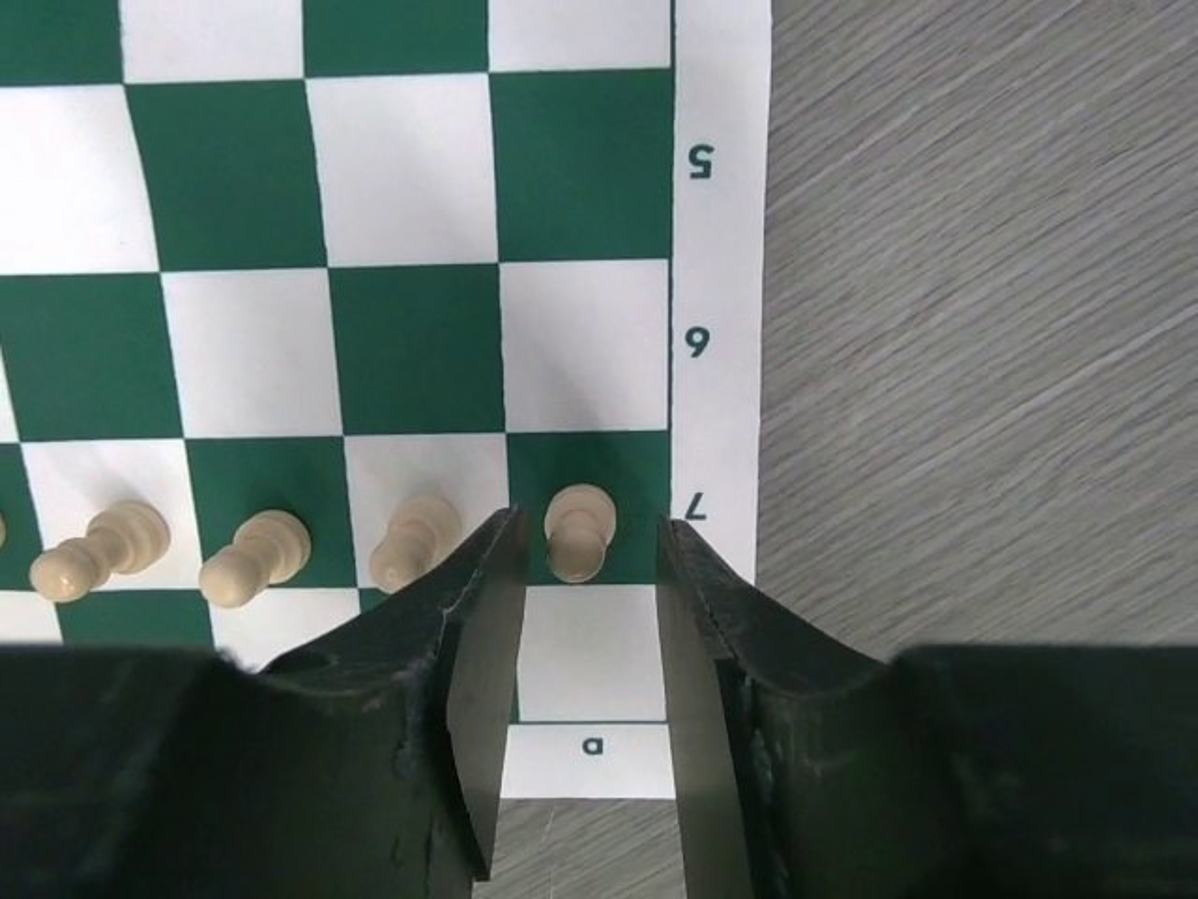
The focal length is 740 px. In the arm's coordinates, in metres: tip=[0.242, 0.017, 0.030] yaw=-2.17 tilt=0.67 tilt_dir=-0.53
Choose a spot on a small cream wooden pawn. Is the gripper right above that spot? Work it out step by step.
Small cream wooden pawn: at (126, 538)
Spot straight below the gripper: (588, 537)
Gap right in the picture ≈ -0.102 m
Gap up in the picture ≈ -0.004 m
Picture right, in the arm's axes = (cos(yaw), sin(yaw)) = (cos(-2.17), sin(-2.17)) = (-0.564, -0.826)
Picture up, in the arm's axes = (-sin(yaw), cos(yaw)) = (0.826, -0.564)
Move = gap right × picture right + gap up × picture up = -0.102 × (-0.564, -0.826) + (-0.004) × (0.826, -0.564) = (0.054, 0.087) m
Goal = tip + move = (0.242, 0.017) + (0.054, 0.087) = (0.296, 0.104) m
Distance to move = √(0.054² + 0.087²) = 0.102 m
Lined up (within 0.02 m)? 0.102 ≥ 0.02, so no
